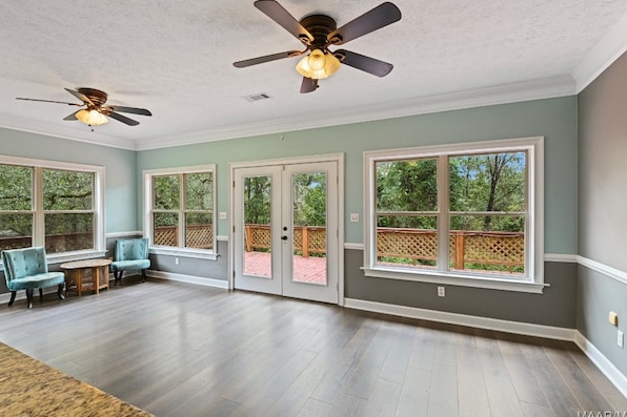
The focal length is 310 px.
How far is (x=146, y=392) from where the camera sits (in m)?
2.36

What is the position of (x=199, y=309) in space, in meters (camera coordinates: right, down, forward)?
(-1.56, 1.37, 4.23)

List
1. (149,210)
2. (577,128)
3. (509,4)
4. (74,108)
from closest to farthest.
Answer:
(509,4), (577,128), (74,108), (149,210)

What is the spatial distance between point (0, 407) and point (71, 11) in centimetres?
243

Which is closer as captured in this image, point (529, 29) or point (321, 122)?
point (529, 29)

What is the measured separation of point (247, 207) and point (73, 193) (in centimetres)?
308

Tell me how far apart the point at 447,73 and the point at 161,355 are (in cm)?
390

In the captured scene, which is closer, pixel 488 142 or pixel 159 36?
pixel 159 36

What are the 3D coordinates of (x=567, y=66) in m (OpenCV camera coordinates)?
(2.41, -1.35, 2.99)

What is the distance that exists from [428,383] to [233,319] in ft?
7.67

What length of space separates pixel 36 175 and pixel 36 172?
0.16 ft

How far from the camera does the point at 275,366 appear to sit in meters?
2.75

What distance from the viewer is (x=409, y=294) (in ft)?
13.1

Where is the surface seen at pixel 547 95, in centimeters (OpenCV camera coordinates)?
(248, -121, 334)

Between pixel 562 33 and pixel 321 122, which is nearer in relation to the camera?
pixel 562 33

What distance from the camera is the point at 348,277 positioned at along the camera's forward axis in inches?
172

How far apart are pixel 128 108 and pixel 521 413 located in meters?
4.43

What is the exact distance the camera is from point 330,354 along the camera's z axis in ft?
9.75

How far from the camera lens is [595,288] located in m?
2.92

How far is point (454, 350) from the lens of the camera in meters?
3.07

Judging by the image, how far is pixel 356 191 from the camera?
4310 mm

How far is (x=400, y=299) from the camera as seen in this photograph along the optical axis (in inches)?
159

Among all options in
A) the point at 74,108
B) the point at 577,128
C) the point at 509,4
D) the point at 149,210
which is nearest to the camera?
the point at 509,4
